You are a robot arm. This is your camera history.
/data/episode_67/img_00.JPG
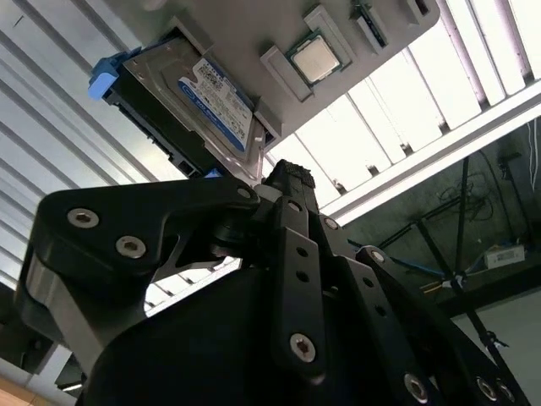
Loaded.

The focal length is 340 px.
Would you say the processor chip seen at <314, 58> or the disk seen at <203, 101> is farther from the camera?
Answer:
processor chip
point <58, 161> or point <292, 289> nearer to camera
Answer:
point <292, 289>
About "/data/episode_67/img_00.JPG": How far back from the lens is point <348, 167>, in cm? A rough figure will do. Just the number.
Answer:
36
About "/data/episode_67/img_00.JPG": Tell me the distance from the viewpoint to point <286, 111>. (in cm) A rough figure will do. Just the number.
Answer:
32
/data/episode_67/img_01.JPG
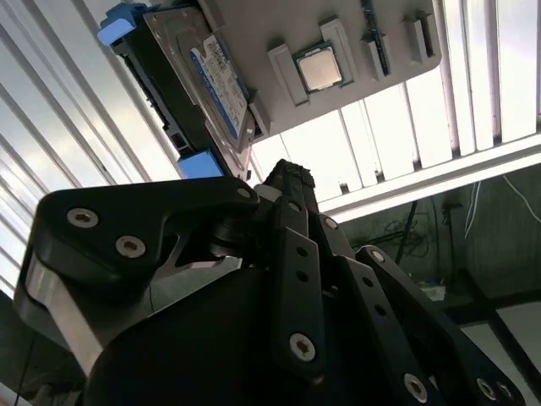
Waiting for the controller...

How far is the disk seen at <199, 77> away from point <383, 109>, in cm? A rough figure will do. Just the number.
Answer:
20
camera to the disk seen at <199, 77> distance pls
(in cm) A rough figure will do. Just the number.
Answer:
19
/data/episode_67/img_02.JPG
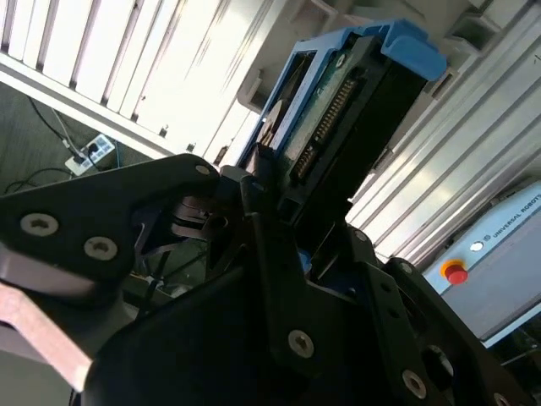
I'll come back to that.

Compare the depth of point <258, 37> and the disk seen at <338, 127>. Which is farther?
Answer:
point <258, 37>
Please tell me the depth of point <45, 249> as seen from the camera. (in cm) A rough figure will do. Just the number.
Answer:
6
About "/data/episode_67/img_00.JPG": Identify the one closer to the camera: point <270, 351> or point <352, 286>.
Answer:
point <270, 351>
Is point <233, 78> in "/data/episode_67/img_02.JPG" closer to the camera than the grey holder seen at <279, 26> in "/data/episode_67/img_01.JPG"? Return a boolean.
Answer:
False
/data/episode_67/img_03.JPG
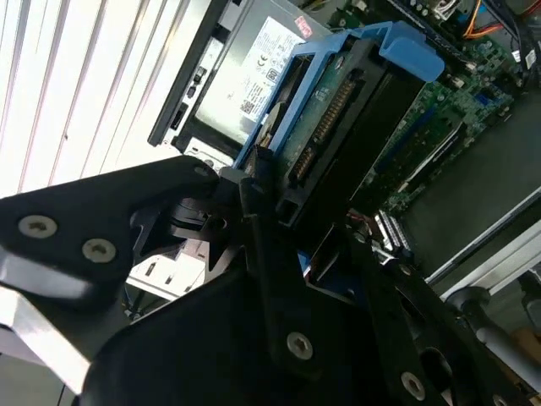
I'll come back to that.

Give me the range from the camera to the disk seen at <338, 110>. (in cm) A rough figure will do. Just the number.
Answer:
11
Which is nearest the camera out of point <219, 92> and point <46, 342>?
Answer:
point <46, 342>
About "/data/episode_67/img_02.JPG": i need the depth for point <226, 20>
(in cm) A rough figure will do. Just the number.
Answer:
37
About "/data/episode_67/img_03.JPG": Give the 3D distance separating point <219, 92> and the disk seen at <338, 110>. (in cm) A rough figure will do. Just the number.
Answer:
19
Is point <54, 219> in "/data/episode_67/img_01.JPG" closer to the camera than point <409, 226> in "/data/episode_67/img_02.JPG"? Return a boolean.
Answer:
True
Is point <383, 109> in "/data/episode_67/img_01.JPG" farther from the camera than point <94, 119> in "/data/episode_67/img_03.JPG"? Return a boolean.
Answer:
False
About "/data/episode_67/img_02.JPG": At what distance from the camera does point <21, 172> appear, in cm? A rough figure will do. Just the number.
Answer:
144
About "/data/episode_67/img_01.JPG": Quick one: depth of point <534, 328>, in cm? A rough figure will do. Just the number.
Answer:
141
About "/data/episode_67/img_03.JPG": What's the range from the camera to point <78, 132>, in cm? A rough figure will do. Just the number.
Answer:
48
